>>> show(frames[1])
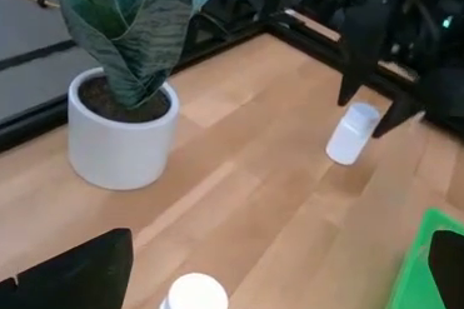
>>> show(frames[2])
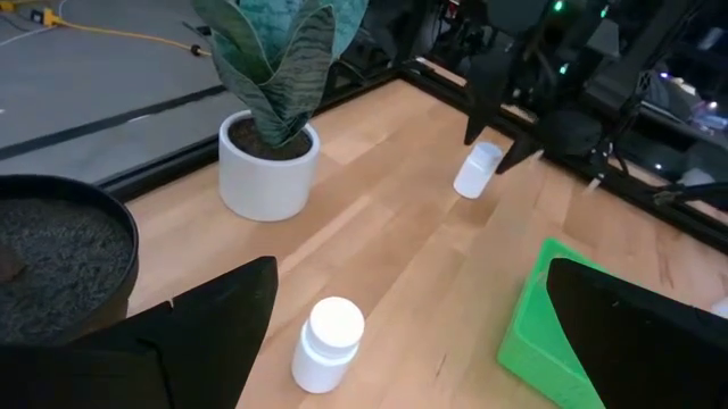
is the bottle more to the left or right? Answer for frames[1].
right

